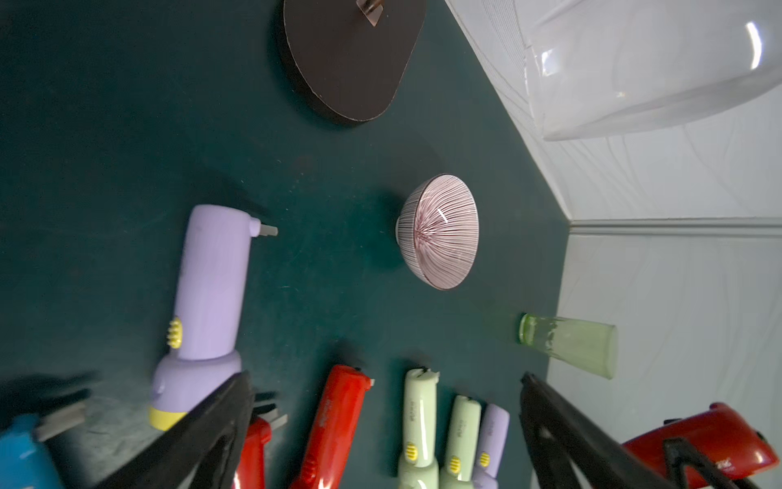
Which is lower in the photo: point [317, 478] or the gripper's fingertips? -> Point [317, 478] is lower in the photo.
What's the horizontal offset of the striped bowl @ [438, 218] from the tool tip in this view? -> From here, 6.2 cm right.
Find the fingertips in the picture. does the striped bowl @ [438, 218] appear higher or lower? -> In the picture, the striped bowl @ [438, 218] appears higher than the fingertips.
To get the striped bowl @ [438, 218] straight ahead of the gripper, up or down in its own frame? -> Move the gripper down.
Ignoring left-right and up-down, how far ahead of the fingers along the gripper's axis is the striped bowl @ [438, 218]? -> 23.9 cm along the approach axis.
